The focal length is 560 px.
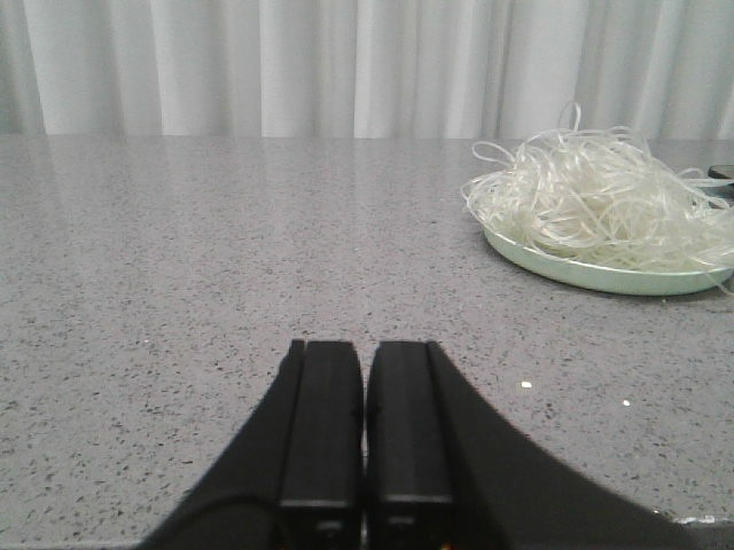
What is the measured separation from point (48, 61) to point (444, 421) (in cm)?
79.9

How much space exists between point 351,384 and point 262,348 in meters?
0.199

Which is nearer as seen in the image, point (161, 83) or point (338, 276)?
point (338, 276)

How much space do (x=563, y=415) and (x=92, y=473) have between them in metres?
0.191

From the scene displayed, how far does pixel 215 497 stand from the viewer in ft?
0.226

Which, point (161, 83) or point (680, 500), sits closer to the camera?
point (680, 500)

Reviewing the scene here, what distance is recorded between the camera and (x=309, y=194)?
0.533 meters

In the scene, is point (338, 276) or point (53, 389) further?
point (338, 276)

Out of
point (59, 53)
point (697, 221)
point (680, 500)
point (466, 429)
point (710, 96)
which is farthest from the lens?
point (710, 96)

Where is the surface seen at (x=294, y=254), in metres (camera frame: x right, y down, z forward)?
(-0.052, 0.004, 0.400)

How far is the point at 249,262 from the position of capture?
1.265 ft

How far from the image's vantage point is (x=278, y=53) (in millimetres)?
730

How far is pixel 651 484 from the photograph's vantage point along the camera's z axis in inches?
8.34

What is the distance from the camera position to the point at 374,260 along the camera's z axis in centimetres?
39.4

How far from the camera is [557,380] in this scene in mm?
269

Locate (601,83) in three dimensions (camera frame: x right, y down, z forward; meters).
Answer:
(0.329, -0.235, 0.798)

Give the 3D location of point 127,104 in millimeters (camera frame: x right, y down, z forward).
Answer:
(-322, -194, 760)

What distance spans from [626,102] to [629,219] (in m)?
0.543

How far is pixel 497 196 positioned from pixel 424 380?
32.5 cm

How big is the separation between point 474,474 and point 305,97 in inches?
29.22

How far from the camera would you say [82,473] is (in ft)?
0.689

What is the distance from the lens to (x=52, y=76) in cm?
72.4

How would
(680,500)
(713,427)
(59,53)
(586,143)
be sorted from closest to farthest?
(680,500) < (713,427) < (586,143) < (59,53)
